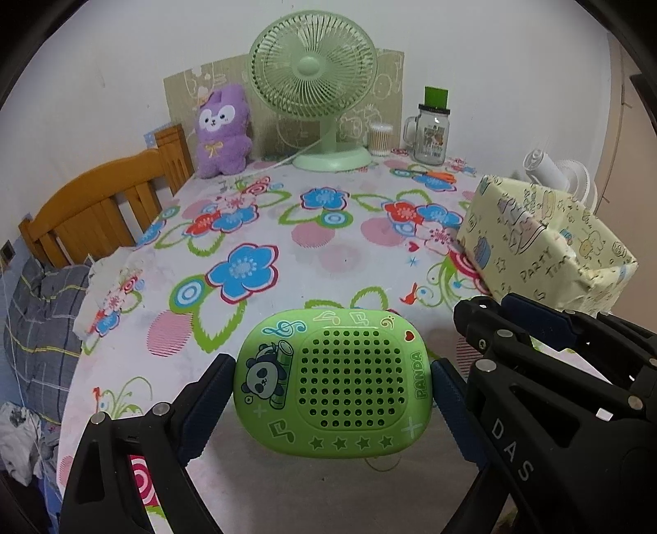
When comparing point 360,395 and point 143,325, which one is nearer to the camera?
point 360,395

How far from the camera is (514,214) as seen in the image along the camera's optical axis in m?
0.167

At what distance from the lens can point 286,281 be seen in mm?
248

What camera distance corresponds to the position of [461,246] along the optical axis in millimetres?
280

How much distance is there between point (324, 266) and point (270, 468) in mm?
192

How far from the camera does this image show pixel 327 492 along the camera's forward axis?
0.119m

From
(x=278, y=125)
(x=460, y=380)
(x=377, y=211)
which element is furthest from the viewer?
(x=278, y=125)

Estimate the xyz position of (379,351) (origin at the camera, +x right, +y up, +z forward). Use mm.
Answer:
(22, -29, 113)

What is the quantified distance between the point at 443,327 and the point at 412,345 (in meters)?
0.107

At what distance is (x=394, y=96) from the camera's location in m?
0.486

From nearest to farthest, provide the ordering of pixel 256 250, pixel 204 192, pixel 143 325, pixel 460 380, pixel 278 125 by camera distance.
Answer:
pixel 460 380, pixel 143 325, pixel 256 250, pixel 204 192, pixel 278 125

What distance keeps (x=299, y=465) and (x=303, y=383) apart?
0.079m

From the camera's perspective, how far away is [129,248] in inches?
16.53

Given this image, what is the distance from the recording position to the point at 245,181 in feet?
1.458

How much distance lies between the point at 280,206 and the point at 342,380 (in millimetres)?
310

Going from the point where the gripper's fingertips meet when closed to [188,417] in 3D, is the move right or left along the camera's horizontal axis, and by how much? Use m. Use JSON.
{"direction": "left", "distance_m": 0.047}

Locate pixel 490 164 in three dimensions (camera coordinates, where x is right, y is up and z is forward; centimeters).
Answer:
(51.7, 39.6, 62.9)

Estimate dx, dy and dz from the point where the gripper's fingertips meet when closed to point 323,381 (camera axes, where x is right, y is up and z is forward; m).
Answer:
(-0.003, -0.006, -0.025)

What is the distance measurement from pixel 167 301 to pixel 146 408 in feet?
0.397

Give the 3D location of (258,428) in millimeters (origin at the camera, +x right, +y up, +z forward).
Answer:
(-30, -58, 90)

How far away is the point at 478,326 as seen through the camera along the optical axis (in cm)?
10.6

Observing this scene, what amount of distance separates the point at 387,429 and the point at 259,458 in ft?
0.327

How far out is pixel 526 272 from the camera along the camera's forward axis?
162 mm

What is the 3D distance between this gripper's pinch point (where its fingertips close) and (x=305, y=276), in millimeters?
131

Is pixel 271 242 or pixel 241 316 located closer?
pixel 241 316

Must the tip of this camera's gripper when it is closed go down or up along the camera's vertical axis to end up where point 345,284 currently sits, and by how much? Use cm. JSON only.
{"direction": "up", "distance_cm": 3.7}

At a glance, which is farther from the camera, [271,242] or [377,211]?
[377,211]
